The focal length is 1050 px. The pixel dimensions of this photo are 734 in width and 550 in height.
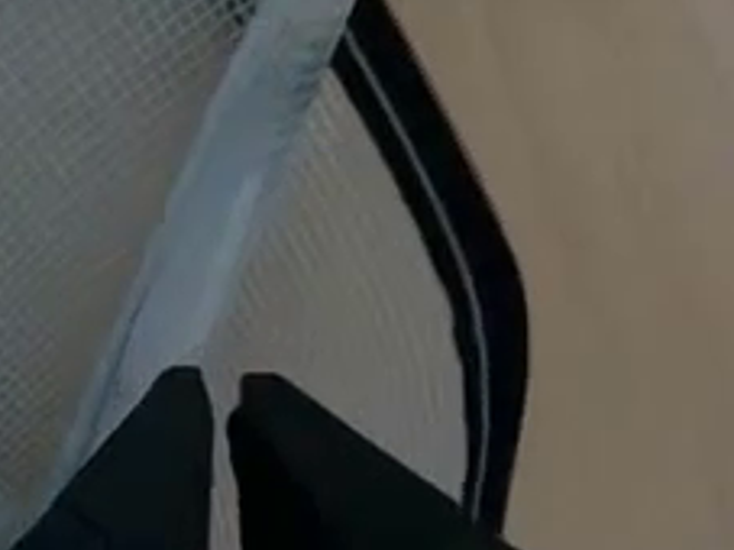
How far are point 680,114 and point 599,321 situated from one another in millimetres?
53

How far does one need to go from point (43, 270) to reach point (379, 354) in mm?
81

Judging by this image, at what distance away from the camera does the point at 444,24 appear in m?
0.259

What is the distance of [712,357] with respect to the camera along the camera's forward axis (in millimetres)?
268

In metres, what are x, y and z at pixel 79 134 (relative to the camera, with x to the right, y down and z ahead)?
(-0.068, -0.033, 0.240)

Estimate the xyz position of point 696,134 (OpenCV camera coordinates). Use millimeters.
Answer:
(75, -33, 270)

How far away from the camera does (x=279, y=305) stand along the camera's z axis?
247 mm

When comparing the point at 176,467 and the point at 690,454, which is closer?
the point at 176,467

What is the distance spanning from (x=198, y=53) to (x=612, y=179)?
102 mm

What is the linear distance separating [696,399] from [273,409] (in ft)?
0.625

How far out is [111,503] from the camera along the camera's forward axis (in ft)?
0.241

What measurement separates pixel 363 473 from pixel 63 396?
169 mm

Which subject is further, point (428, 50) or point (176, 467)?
point (428, 50)

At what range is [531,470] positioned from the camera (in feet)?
0.846

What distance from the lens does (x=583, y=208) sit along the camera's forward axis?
0.865ft

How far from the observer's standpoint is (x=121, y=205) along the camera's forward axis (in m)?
0.242

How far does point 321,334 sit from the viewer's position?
24.9cm

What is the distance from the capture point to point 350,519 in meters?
0.074

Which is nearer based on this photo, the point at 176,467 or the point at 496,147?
the point at 176,467

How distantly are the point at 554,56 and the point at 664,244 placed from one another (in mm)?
51

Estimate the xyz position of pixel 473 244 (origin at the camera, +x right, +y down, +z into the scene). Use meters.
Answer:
(0.023, -0.007, 0.255)
